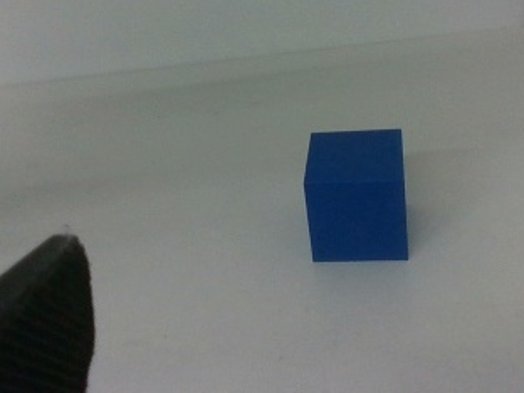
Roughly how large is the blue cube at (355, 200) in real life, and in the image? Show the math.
Physical size ~ 6.7 cm
Edge pixels: (352, 132), (358, 261)
Apparent size = sqrt((358 - 352)**2 + (261 - 132)**2) = 129 px
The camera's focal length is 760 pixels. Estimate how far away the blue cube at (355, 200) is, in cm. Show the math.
Distance from the camera = focal length * physical size / apparent size = 760 * 6.7 / 129 = 39.5 cm
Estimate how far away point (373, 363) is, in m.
0.330
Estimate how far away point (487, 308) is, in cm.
35.2
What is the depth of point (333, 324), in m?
0.354
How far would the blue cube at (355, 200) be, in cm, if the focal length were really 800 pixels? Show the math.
Distance from the camera = focal length * physical size / apparent size = 800 * 6.7 / 129 = 41.6 cm
